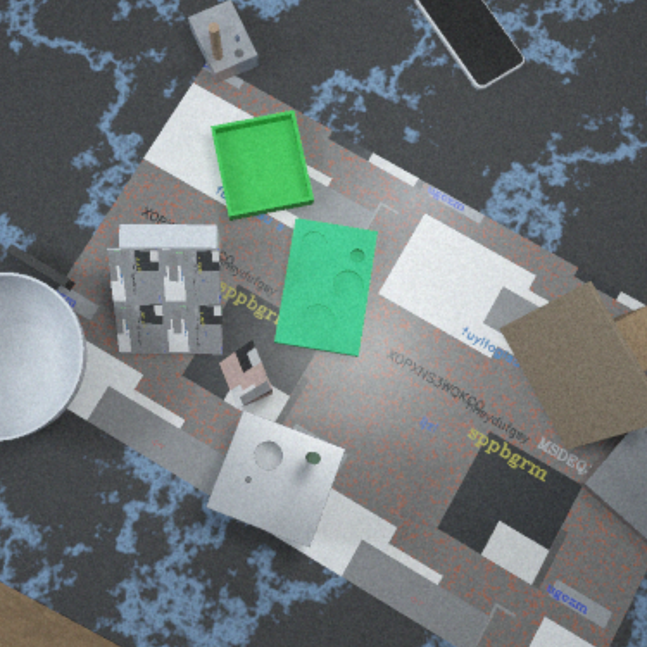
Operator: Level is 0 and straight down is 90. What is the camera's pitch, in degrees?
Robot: About 80 degrees
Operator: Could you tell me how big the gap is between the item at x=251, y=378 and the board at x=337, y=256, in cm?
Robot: About 2.3 centimeters
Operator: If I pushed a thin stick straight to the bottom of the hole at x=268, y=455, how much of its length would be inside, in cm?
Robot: About 2.0 centimeters
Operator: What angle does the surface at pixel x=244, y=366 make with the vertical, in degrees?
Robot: About 29 degrees
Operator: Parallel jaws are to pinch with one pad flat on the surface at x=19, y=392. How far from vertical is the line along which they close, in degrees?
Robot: About 0 degrees
